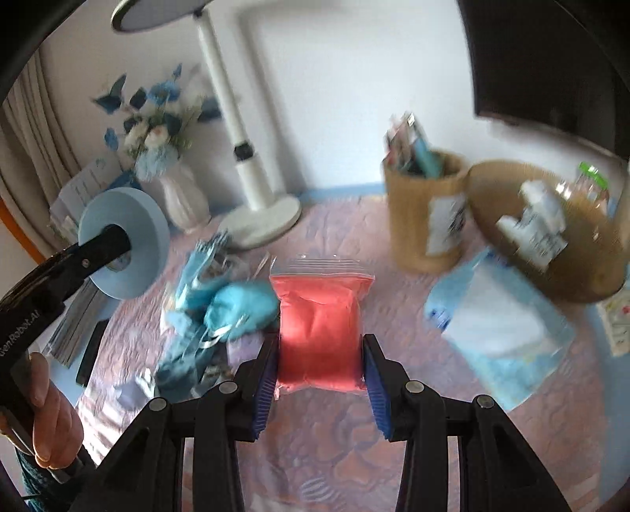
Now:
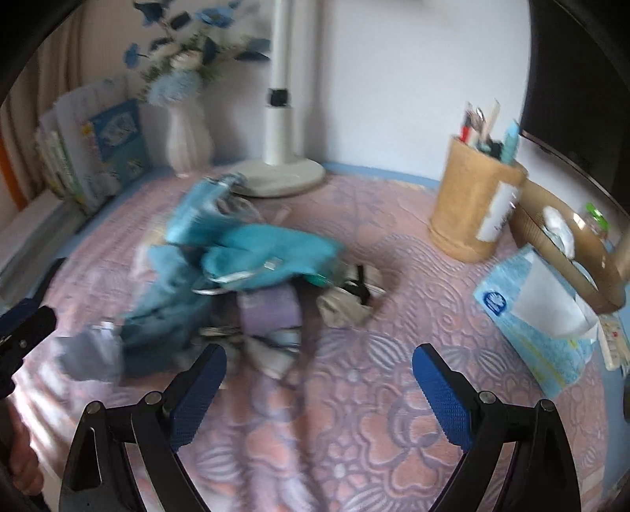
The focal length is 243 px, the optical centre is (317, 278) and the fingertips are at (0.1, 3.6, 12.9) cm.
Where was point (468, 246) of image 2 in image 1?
[424, 260]
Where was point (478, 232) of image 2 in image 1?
[426, 248]
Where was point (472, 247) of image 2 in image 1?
[428, 260]
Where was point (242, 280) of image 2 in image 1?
[227, 332]
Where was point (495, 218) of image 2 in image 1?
[439, 231]
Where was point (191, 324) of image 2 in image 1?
[199, 366]
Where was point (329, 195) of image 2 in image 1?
[303, 231]
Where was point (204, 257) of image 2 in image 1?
[205, 315]
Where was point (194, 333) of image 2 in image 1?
[203, 372]
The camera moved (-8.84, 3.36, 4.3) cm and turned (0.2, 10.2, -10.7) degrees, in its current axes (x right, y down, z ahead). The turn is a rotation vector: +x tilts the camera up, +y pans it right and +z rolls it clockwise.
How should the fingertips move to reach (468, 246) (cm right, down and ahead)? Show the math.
Match in image 1: (424, 260)
Lens distortion: too large to triangulate
Estimated depth: about 22.2 cm
Right of the camera: about 16.0 cm
Down from the camera: about -3.3 cm
From the fingertips = (right, down, depth) - fingertips = (16.0, -3.3, 22.2) - (0.1, 3.6, 12.9) = (15.9, -6.9, 9.3) cm
If I closed now, would that point be between the fingertips? no
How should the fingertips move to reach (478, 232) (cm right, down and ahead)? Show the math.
Match in image 1: (426, 248)
Lens distortion: too large to triangulate
Estimated depth: about 20.6 cm
Right of the camera: about 16.4 cm
Down from the camera: about -4.7 cm
From the fingertips = (right, down, depth) - fingertips = (16.4, -4.7, 20.6) - (0.1, 3.6, 12.9) = (16.3, -8.3, 7.7) cm
If I closed now, would that point be between the fingertips? no
